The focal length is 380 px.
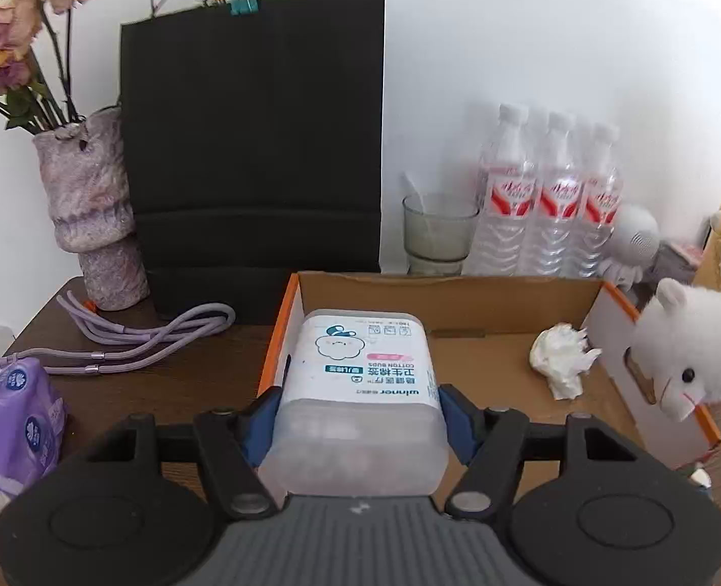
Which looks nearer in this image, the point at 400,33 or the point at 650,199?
the point at 400,33

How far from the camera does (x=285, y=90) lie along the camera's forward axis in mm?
276

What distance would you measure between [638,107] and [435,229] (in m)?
0.338

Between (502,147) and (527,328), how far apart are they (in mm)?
196

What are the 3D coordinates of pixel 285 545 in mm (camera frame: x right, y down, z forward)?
(-12, 39, 48)

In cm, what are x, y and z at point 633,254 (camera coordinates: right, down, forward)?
(35.2, -5.2, 39.5)

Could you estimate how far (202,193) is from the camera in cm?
32.6

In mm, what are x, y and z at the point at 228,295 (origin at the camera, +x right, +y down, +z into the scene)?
(-139, 2, 381)

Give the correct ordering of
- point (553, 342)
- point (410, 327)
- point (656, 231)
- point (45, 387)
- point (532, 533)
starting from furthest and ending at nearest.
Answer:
point (656, 231), point (553, 342), point (45, 387), point (410, 327), point (532, 533)

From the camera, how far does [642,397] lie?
0.870 ft

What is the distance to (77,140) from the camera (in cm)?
28.0

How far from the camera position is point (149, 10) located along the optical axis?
298 mm

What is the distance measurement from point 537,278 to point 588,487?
326mm

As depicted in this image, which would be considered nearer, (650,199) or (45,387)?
(45,387)

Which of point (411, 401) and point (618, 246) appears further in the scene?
point (618, 246)

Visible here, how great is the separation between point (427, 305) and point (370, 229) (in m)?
0.091

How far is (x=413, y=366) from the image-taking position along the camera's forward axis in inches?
5.65

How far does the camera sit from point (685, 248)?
16.73 inches

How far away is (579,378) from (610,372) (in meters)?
0.052

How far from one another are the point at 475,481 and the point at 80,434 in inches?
13.53

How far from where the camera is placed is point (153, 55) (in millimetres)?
254

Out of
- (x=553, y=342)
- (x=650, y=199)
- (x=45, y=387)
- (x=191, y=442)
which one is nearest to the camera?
(x=191, y=442)

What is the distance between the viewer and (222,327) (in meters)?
0.371
